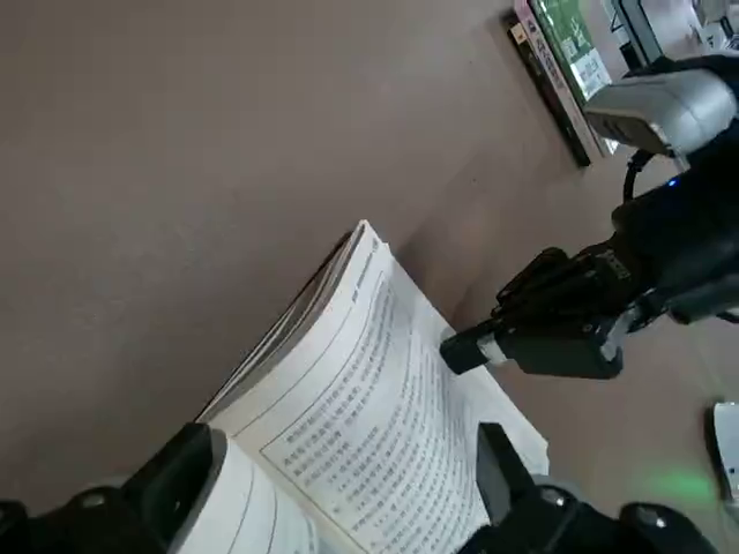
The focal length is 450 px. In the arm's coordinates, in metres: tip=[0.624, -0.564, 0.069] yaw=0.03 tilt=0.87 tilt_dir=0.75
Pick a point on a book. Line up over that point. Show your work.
Book: at (350, 421)
Where the gripper would land: (284, 434)
Error right in the picture ≈ 0.031 m
Error up in the picture ≈ 0.007 m
Picture right, in the arm's axes = (cos(yaw), sin(yaw)) = (cos(0.03), sin(0.03)) = (1.000, 0.030)
Picture up, in the arm's axes = (-sin(yaw), cos(yaw)) = (-0.030, 1.000)
Move = error right * picture right + error up * picture up = 0.031 * (1.000, 0.030) + 0.007 * (-0.030, 1.000) = (0.031, 0.008) m
New position = tip + move = (0.624, -0.564) + (0.031, 0.008) = (0.655, -0.556) m
Length of the move = sqrt(0.031^2 + 0.008^2) = 0.032 m
Already lined up (within 0.02 m)? 0.032 >= 0.02, so no
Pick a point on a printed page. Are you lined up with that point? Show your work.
Printed page: at (243, 514)
Where the gripper would land: (284, 434)
Error right in the picture ≈ -0.019 m
Error up in the picture ≈ -0.028 m
Picture right, in the arm's axes = (cos(yaw), sin(yaw)) = (cos(0.03), sin(0.03)) = (1.000, 0.030)
Picture up, in the arm's axes = (-sin(yaw), cos(yaw)) = (-0.030, 1.000)
Move = error right * picture right + error up * picture up = -0.019 * (1.000, 0.030) + (-0.028) * (-0.030, 1.000) = (-0.018, -0.029) m
New position = tip + move = (0.624, -0.564) + (-0.018, -0.029) = (0.606, -0.593) m
Length of the move = sqrt((-0.018)^2 + (-0.029)^2) = 0.034 m
Lined up (within 0.02 m)? 0.034 >= 0.02, so no
